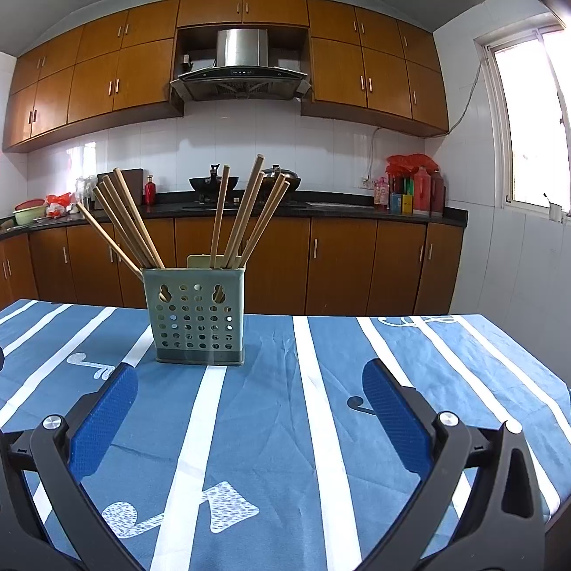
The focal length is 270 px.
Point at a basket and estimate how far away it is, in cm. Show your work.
Pixel: (196, 330)
Edge pixels: (193, 254), (193, 363)
Size in pixels = 363 - 254 = 109 px
Actual size ≈ 15.8 cm
Distance from the camera = focal length × actual size / size in pixels = 270 × 15.8 / 109 = 39.1 cm
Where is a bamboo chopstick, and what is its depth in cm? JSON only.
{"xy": [159, 264], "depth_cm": 32.7}
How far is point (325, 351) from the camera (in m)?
0.413
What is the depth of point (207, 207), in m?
1.485
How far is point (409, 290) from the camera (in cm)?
160.1
